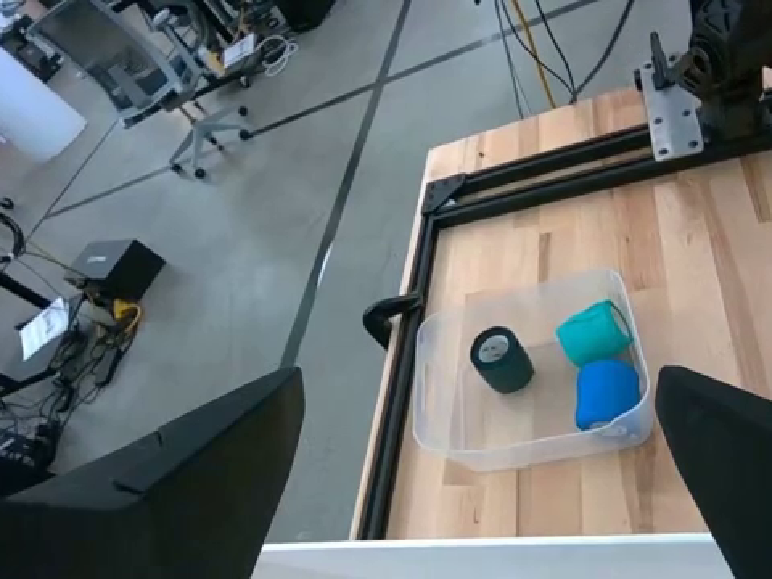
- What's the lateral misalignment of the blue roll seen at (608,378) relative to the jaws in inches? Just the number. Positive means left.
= -5.2
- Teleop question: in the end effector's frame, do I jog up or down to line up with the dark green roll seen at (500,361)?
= down
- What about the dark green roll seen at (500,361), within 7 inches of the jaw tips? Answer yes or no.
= No.
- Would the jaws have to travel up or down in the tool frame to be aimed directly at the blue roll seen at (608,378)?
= down
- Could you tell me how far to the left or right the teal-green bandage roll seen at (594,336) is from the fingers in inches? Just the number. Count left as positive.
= -5.0
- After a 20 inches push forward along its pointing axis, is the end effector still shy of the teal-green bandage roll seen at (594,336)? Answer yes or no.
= No.
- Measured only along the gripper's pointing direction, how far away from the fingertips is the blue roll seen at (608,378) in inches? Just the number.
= 11.2
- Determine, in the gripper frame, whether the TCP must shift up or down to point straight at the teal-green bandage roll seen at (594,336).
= down
